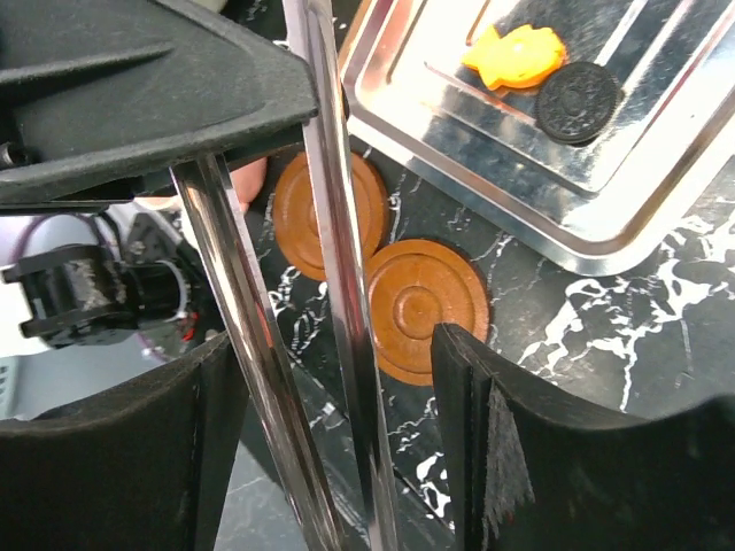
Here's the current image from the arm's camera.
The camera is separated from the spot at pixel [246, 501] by 46.9 cm.
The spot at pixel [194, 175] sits 10.9 cm from the camera.
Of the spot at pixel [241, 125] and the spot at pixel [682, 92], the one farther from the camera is the spot at pixel [682, 92].
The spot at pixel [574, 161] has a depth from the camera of 27.9 cm.
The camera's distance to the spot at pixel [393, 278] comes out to 34.3 cm.
